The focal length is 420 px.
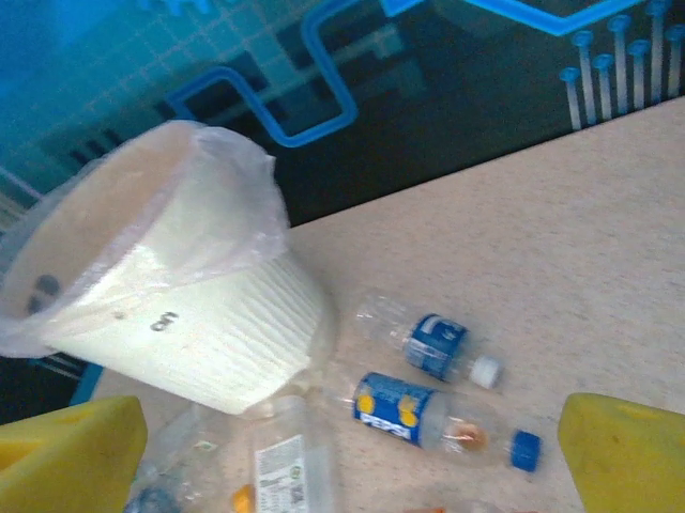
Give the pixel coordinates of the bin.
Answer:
(193, 331)

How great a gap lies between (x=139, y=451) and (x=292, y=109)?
55.2 cm

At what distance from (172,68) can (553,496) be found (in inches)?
25.07

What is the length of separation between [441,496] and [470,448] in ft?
0.183

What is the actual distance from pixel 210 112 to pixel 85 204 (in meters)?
0.209

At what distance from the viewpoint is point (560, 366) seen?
1.330 feet

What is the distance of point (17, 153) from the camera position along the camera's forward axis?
2.227 ft

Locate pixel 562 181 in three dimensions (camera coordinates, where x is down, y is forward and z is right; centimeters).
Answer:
(-10.2, 53.0, 27.8)

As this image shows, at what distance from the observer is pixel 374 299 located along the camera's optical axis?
18.43 inches

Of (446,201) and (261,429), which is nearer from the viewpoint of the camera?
(261,429)

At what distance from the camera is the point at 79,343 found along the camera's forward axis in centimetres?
34.5

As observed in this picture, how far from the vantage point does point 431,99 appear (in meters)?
0.554

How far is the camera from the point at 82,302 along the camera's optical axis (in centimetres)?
31.4

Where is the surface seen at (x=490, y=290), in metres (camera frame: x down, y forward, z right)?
(0.035, 0.491, 0.172)

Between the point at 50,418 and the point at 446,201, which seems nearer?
the point at 50,418

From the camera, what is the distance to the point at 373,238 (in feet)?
2.097

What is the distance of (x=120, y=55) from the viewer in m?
0.539

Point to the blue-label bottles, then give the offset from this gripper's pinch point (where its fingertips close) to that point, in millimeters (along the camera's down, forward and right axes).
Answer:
[412, 412], offset (106, 295, 62)

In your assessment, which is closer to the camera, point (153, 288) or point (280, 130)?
point (153, 288)
